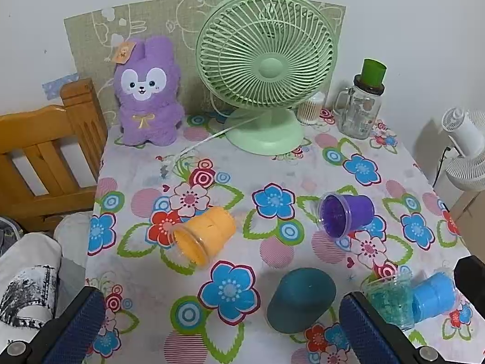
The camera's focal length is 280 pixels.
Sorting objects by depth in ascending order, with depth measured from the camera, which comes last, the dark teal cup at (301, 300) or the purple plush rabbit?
The purple plush rabbit.
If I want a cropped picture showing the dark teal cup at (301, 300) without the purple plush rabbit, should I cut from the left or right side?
Left.
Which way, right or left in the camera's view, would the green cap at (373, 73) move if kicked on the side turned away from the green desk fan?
Left.
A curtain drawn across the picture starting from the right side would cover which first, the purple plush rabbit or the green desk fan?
The green desk fan.
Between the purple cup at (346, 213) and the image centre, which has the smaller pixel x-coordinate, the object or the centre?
The centre.
